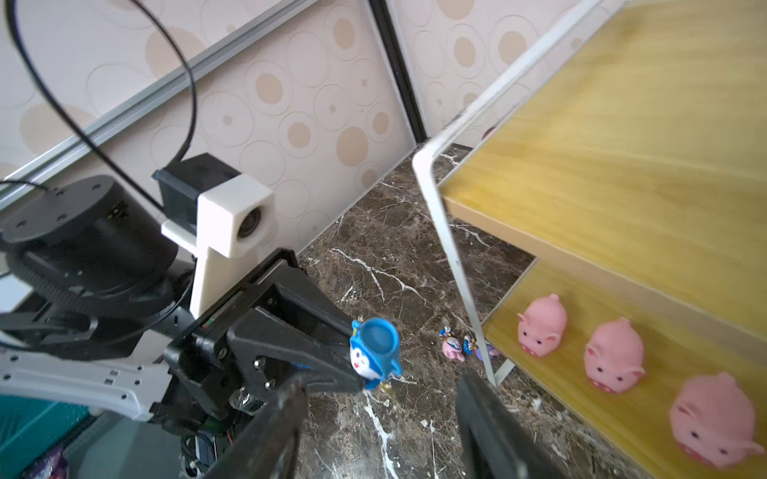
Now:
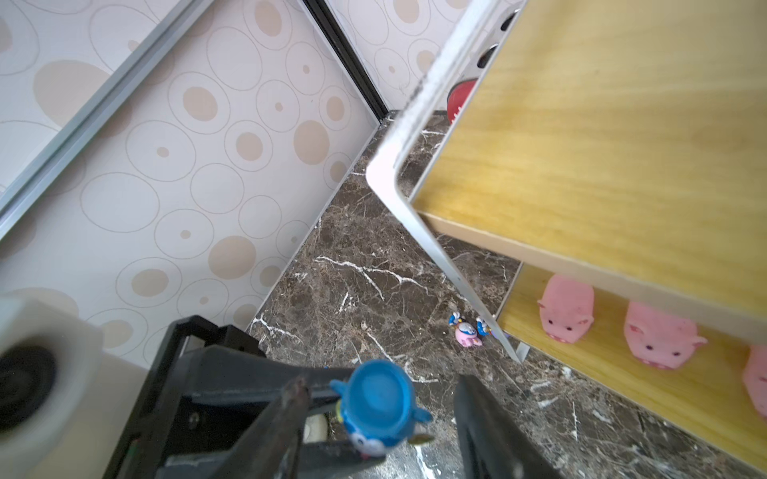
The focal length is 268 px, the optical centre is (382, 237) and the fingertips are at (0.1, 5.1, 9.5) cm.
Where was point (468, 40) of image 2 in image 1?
[503, 87]
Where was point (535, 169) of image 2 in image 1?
[534, 186]
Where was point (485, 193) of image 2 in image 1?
[493, 193]
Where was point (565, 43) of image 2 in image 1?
[570, 112]
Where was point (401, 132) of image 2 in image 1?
[440, 138]
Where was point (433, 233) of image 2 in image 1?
[447, 216]
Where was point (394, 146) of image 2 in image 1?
[434, 145]
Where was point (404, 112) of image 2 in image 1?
[443, 130]
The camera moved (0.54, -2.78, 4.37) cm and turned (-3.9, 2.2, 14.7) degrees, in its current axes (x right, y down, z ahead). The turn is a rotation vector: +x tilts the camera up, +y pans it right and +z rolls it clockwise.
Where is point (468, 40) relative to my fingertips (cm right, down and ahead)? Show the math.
In image 1: (503, 87)
Lens distortion: small, but non-square pixels can throw off triangulation
Depth ~ 8.6 cm
Right of the camera ~ 2.8 cm
Down from the camera ~ -5.9 cm
From the fingertips = (right, down, depth) - fingertips = (2.8, -5.9, 8.6) - (0.1, 5.1, 9.5) = (2.7, -11.0, -0.9) cm
Between the fingers? no
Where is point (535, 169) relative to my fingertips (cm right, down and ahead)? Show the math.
In image 1: (534, 186)
Lens distortion: small
Without the rotation = (534, 186) rotated by (3.9, -2.2, -14.7) degrees = (504, 132)
Parallax in y = 132 - 169 = -37 px
Pixels from centre = 132 - 237 = -105 px
Depth = (focal length * move down - pixels from centre * move ahead) / parallax = (268 * (-2.78) - (-105) * 4.37) / (-37) = (-745.04 - (-458.85)) / (-37) = -286.19 / (-37) = 7.7 cm
Right of the camera ~ 4.4 cm
Down from the camera ~ -1.8 cm
From the fingertips = (right, down, depth) - fingertips = (4.4, -1.8, 7.7) - (0.1, 5.1, 9.5) = (4.3, -6.9, -1.8) cm
Between the fingers? no
